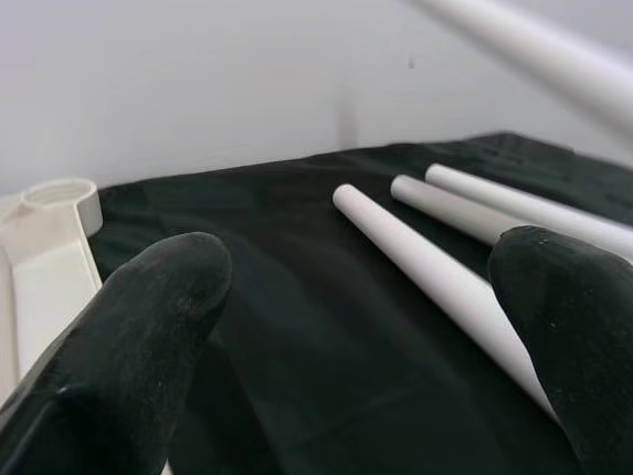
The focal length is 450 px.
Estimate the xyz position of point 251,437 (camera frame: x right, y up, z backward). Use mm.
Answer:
(-37, -114, -258)

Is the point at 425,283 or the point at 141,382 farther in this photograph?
the point at 425,283

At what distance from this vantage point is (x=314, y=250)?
0.40 meters

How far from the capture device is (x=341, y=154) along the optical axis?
524 millimetres

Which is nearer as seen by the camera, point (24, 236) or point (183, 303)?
point (183, 303)

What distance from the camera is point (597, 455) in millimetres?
69

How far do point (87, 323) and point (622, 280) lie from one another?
80 mm

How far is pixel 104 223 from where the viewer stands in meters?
0.39

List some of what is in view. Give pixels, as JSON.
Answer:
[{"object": "white wall", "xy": [186, 63]}]

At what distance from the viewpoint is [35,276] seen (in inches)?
14.02

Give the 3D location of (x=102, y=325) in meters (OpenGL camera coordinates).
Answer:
(-0.031, -0.013, -0.065)

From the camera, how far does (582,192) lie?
0.48 metres

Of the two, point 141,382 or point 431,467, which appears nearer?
point 141,382

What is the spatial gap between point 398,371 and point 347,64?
33.0 centimetres

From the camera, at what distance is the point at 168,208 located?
1.326ft

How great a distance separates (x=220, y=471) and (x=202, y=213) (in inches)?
9.35

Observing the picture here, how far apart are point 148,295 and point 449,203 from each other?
0.38 metres

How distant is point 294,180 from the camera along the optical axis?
48.2 cm
